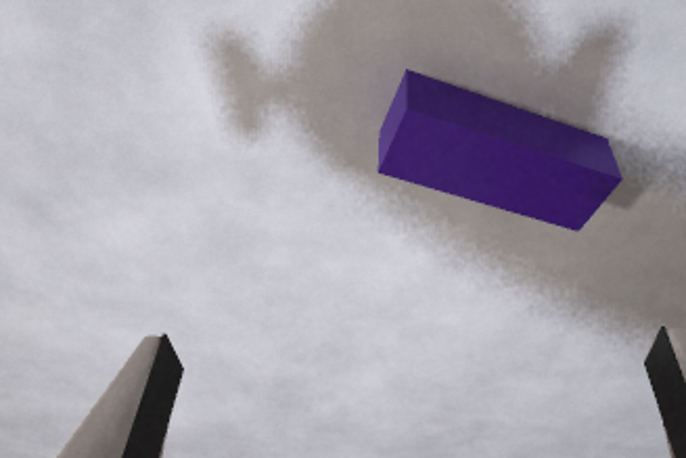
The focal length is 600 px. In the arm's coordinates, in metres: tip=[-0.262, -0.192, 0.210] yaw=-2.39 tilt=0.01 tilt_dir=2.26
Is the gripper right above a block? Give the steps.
Block: pixel (494, 153)
Where the gripper would land: (406, 33)
Error right in the image ≈ 0.033 m
Error up in the image ≈ -0.036 m
Image right, in the arm's axes = (cos(yaw), sin(yaw)) = (cos(-2.39), sin(-2.39)) = (-0.731, -0.683)
Image up, in the arm's axes = (-sin(yaw), cos(yaw)) = (0.683, -0.731)
Move = error right × image right + error up × image up = 0.033 × (-0.731, -0.683) + (-0.036) × (0.683, -0.731) = (-0.049, 0.004) m
Target = tip + move = (-0.262, -0.192) + (-0.049, 0.004) = (-0.311, -0.188) m
Distance to move = √((-0.049)² + 0.004²) = 0.049 m
Lined up (within 0.02 m)? 0.049 ≥ 0.02, so no
